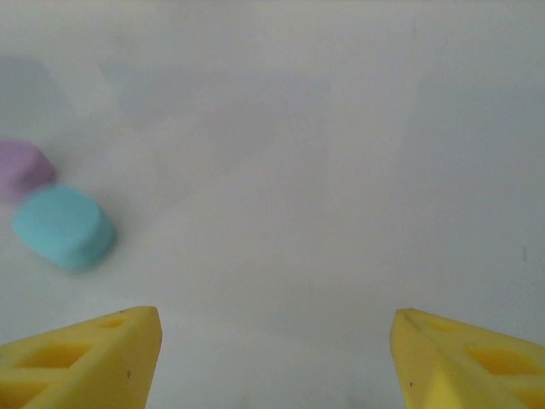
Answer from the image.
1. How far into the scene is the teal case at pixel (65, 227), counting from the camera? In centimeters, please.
In this image, the depth of the teal case at pixel (65, 227) is roughly 18.5cm.
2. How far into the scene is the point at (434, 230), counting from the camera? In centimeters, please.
In this image, the depth of the point at (434, 230) is roughly 19.1cm.
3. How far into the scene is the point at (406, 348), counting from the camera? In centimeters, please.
In this image, the depth of the point at (406, 348) is roughly 8.4cm.
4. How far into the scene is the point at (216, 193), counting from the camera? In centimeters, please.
In this image, the depth of the point at (216, 193) is roughly 22.2cm.
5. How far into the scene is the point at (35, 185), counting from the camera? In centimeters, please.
In this image, the depth of the point at (35, 185) is roughly 22.9cm.
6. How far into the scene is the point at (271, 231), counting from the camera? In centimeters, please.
In this image, the depth of the point at (271, 231) is roughly 20.0cm.
